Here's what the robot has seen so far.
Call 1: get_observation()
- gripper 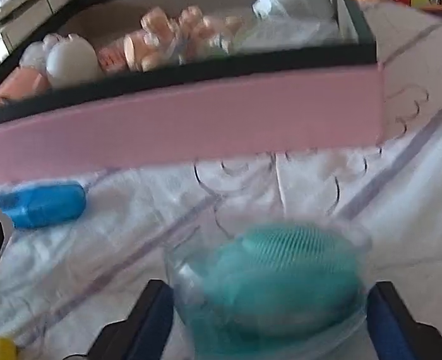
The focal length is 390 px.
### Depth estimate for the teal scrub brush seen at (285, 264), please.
Roughly 10.1 centimeters

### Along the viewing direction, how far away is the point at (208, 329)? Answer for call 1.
Roughly 10.1 centimeters

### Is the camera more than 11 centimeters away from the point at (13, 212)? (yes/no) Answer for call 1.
Yes

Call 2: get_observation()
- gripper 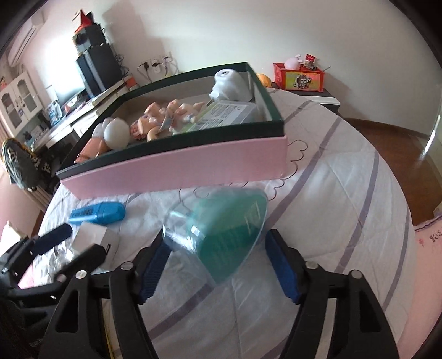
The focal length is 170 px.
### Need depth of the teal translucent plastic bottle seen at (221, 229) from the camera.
Roughly 8.0 centimeters

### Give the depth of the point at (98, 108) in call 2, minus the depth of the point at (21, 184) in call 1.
52.1 centimeters

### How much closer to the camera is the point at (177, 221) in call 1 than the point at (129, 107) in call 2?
12.3 centimeters

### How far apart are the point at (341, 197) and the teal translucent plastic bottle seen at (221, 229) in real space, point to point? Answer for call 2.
Roughly 11.2 centimeters

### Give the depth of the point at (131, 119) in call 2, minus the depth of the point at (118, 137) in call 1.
9.0 centimeters

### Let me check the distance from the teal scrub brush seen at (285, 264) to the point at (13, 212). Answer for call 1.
Roughly 17.0 centimeters

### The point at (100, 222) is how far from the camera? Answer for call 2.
Roughly 15.0 centimeters

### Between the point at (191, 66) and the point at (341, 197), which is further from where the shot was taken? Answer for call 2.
The point at (191, 66)

